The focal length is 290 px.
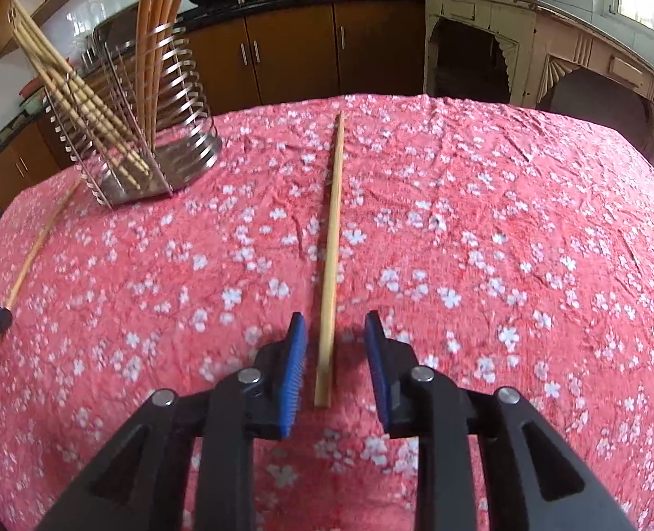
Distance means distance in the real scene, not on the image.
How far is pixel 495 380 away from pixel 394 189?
135 millimetres

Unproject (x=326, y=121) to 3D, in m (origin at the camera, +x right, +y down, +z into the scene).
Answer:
(-0.001, -0.139, 0.255)

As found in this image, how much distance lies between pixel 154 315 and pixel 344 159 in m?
0.172

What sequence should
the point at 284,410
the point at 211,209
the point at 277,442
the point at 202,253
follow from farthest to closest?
the point at 211,209
the point at 202,253
the point at 277,442
the point at 284,410

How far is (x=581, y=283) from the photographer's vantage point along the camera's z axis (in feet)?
0.414

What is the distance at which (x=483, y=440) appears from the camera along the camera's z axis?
63 mm

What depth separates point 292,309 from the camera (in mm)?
139

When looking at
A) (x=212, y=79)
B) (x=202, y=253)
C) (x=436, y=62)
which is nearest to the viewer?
(x=202, y=253)

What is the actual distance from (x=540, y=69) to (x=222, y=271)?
70.6 cm

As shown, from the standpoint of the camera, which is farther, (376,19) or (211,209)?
(376,19)

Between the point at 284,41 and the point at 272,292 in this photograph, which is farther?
the point at 284,41

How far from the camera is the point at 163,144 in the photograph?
0.245 m

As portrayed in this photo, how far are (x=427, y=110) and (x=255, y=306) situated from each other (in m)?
0.264

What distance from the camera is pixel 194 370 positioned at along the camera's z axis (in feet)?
0.401

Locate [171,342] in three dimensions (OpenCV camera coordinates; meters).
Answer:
(-0.081, 0.041, 0.132)

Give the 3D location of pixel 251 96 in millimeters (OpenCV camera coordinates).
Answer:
(-357, -777, 1142)

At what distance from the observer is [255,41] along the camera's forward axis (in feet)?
3.026

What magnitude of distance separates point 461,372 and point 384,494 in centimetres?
6.2

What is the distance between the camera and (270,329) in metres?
0.134

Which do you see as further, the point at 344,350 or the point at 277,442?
the point at 344,350

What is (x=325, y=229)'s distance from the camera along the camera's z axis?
16.9cm

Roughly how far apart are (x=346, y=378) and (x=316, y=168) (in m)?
0.151

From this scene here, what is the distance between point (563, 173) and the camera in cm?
19.2
